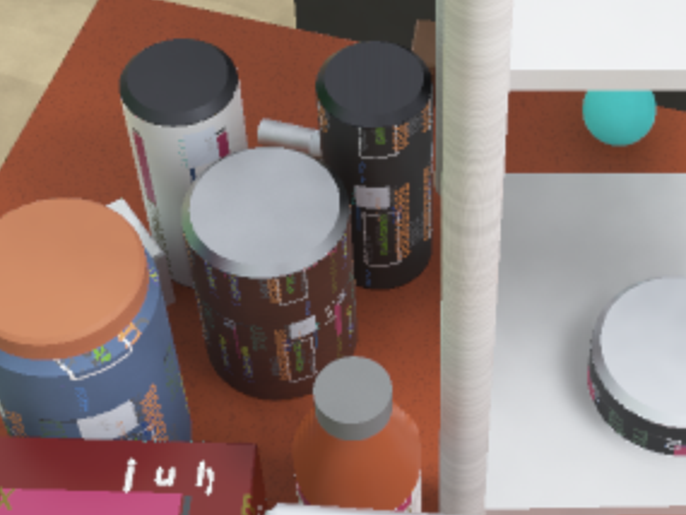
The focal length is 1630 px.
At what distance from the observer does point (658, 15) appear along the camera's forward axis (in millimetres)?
519

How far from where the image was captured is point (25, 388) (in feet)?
2.220

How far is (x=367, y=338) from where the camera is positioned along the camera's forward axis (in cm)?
81.5

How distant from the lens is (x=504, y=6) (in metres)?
0.474

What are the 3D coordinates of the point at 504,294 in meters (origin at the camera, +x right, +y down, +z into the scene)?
(0.081, 0.019, 0.815)

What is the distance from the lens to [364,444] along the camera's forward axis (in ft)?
2.084

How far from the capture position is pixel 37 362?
66.5 centimetres

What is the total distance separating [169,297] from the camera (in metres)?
0.827

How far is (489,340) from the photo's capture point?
2.036ft

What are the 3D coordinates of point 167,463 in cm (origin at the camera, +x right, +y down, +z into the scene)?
(-7.2, 8.5, 69.2)

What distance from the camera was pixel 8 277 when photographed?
67.0cm
